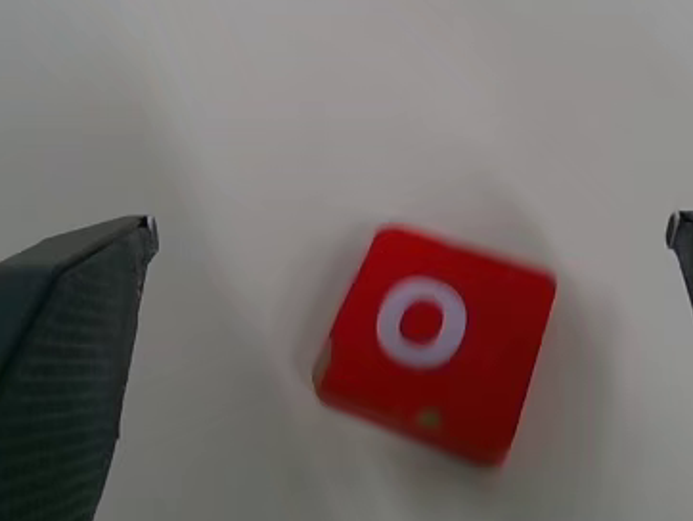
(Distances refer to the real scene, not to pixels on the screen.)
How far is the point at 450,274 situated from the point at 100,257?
0.181ft

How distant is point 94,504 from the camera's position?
0.281 feet

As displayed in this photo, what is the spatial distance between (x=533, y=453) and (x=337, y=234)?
0.049 metres

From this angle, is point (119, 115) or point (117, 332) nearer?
point (117, 332)

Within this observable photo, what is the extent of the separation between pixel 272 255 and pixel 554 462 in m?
0.057

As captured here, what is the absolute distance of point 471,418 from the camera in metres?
0.109

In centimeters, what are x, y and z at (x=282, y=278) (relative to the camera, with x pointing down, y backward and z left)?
(0.3, -13.1, 1.1)

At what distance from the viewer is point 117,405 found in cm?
9.3

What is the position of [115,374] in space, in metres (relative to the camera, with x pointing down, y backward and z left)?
(0.013, -0.091, 0.027)

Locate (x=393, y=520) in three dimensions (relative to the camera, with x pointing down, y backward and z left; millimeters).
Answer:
(37, -112, -7)

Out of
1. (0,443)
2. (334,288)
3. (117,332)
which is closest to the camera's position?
(0,443)

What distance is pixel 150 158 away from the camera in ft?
0.480

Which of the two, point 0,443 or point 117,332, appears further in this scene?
point 117,332

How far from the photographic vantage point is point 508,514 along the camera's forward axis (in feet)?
0.365

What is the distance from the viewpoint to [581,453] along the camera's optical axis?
11.3cm

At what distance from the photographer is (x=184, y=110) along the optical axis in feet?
0.500

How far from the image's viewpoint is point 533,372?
0.365 feet

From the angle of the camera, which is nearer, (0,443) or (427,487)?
(0,443)

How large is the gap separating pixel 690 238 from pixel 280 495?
0.222 ft

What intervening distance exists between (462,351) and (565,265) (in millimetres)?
27

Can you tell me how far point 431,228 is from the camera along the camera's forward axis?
0.436 ft

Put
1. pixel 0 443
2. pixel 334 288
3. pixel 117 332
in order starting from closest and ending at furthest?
pixel 0 443 < pixel 117 332 < pixel 334 288
